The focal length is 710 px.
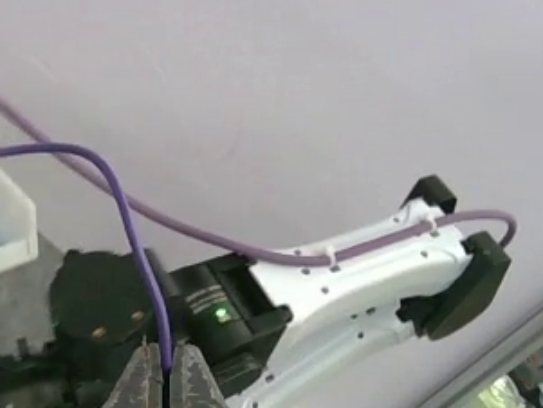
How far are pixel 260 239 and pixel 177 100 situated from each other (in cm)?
19.8

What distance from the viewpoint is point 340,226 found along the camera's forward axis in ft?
2.833

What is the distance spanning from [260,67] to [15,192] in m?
0.317

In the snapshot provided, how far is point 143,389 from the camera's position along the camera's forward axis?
0.113 metres

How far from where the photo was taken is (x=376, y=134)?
2.696 ft

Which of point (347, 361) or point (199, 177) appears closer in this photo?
point (347, 361)

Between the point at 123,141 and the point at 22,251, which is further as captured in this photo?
the point at 123,141

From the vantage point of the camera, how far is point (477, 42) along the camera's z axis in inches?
30.35

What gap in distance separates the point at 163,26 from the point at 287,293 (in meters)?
0.476

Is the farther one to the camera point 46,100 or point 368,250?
point 46,100

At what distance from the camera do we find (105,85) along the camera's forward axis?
0.870 metres

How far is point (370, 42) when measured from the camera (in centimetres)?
79.3

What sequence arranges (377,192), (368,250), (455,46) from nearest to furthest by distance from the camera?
(368,250) → (455,46) → (377,192)

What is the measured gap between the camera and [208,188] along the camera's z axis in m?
0.884

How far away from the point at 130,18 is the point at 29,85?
0.166 m

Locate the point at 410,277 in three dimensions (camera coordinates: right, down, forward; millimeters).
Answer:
(100, 54, 528)

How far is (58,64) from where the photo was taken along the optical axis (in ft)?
2.869

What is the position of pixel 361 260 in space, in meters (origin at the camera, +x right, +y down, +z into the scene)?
(0.062, 0.040, 0.506)

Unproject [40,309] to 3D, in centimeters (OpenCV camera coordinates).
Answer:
(-26.9, 12.2, 79.4)

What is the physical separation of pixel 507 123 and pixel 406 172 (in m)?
0.114

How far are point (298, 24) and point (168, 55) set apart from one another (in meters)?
0.156

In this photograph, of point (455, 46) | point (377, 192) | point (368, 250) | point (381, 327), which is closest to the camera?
point (368, 250)

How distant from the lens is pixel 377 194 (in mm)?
843
